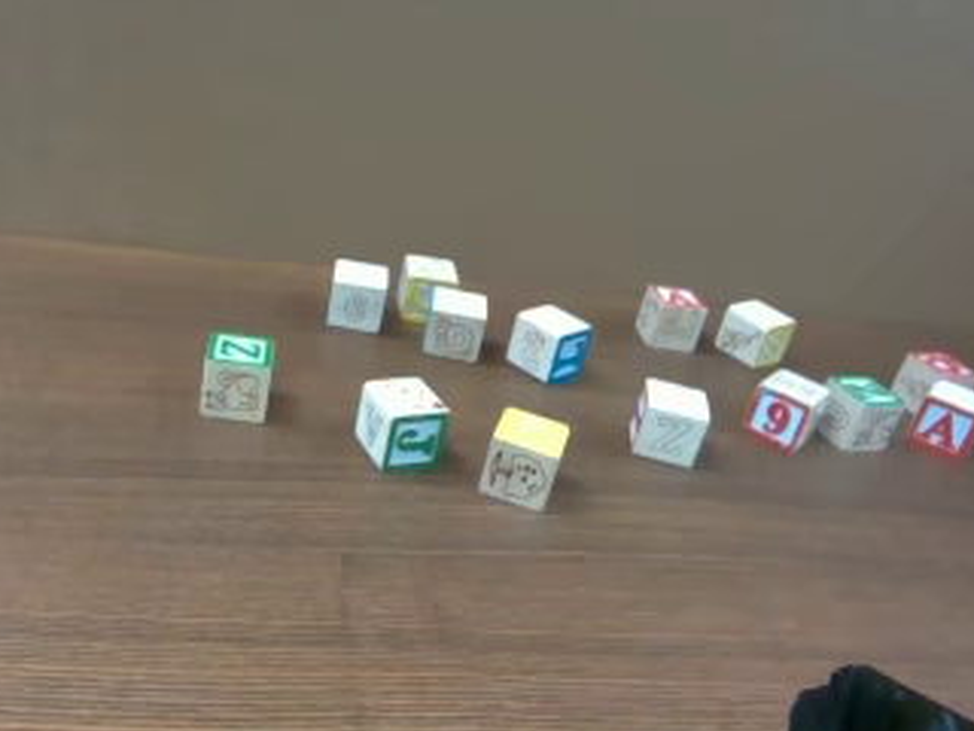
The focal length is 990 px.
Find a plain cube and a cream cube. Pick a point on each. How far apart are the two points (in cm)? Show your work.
Plain cube: pixel (668, 421), depth ≈ 47.5 cm
Cream cube: pixel (756, 330), depth ≈ 58.7 cm
Gap in the image plane ≈ 10.2 cm
Depth gap = 58.7 - 47.5 = 11.2 cm
Total distance = √(gap in the image plane² + depth gap²) = √(10.2² + 11.2²) = 15.1 cm
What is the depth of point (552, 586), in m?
0.39
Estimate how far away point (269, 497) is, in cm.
41.2
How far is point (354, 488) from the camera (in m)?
0.43
